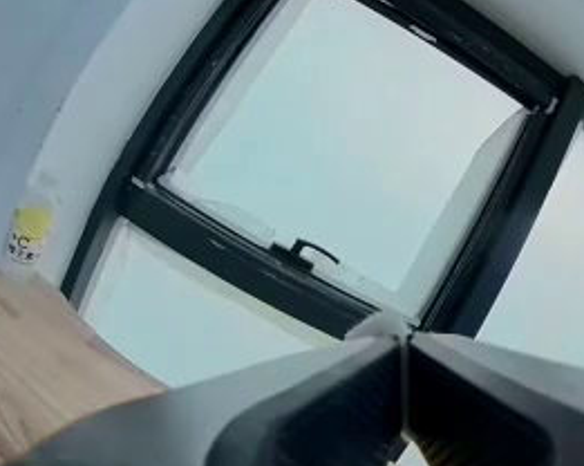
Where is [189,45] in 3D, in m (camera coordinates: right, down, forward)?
(-0.262, -0.421, 0.730)

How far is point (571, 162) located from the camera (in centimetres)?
77.1

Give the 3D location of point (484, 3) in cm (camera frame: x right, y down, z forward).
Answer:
(48.1, -59.8, 64.8)

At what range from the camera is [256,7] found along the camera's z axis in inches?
29.20

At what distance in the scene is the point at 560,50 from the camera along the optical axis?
60.8 cm

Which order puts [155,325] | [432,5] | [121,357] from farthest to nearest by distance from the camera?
[155,325] > [432,5] > [121,357]

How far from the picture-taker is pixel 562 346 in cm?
86.1

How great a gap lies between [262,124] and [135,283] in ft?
1.76

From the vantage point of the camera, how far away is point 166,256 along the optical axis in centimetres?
89.7

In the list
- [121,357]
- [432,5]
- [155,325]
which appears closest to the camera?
[121,357]

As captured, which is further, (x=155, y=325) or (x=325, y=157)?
(x=155, y=325)

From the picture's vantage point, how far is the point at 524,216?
0.72 m

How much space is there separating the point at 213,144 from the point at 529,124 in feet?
2.84

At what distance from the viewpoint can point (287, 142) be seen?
854 mm

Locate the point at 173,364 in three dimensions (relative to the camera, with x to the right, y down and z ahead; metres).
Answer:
(-0.330, 0.359, 0.949)

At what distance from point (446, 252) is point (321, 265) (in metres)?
0.34

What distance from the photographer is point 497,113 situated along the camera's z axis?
77.5cm

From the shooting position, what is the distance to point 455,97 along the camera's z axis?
0.78m

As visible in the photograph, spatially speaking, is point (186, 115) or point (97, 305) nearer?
point (186, 115)

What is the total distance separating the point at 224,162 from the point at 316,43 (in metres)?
0.39

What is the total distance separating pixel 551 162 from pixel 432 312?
517mm

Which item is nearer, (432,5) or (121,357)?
(121,357)

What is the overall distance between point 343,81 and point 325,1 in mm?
241
